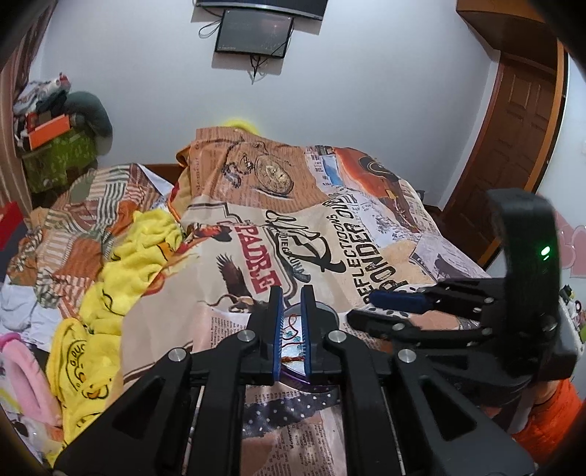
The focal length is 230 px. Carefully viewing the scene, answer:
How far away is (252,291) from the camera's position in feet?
0.925

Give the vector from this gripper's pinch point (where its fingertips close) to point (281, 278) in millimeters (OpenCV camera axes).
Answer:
(-16, 24, 175)

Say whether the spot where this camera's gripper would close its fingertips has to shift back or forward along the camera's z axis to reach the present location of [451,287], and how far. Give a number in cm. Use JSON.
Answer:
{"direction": "forward", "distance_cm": 2.6}

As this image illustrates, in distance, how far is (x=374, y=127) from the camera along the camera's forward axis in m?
1.423

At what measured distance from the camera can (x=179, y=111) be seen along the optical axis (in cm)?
109.8

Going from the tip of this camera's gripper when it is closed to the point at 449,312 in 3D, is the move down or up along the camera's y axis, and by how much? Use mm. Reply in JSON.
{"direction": "down", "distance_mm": 27}

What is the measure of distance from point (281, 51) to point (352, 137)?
2.569 feet

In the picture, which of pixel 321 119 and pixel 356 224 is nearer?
pixel 356 224

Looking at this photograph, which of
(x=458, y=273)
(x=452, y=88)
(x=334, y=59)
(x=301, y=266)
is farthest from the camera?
(x=452, y=88)

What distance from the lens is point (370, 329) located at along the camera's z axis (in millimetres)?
145

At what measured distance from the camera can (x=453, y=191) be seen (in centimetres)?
183.0

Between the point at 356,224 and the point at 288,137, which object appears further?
the point at 288,137

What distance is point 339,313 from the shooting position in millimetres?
284

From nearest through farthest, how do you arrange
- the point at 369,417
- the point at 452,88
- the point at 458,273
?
the point at 369,417
the point at 458,273
the point at 452,88

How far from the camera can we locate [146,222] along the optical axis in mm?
426

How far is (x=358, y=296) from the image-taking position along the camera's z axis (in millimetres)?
306

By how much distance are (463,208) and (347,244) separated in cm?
206.9

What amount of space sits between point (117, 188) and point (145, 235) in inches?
20.24

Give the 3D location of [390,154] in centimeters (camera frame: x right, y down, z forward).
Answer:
(77.3, -65.2, 159.2)

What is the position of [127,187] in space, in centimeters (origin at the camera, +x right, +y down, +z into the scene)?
(-64.6, -19.0, 68.4)

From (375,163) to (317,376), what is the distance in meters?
0.852

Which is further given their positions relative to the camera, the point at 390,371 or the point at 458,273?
the point at 458,273

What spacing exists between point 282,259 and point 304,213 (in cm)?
21.5

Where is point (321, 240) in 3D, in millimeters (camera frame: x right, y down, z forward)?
(44, 7, 362)

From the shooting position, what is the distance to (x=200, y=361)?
66mm

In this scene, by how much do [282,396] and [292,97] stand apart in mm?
1441

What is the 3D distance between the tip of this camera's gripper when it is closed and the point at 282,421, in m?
0.141
